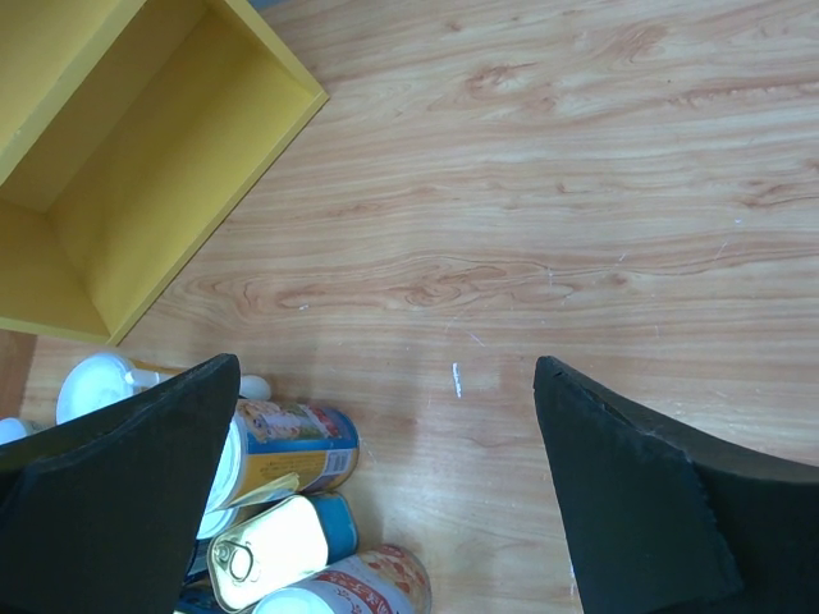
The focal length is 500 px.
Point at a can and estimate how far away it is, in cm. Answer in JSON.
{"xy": [274, 441], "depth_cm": 29.6}
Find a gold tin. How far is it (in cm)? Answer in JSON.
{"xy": [277, 549], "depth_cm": 34.6}
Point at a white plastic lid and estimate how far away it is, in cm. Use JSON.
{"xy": [95, 384], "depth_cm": 32.1}
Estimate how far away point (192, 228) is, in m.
0.51
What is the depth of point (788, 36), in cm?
34.1
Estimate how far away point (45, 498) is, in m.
0.07
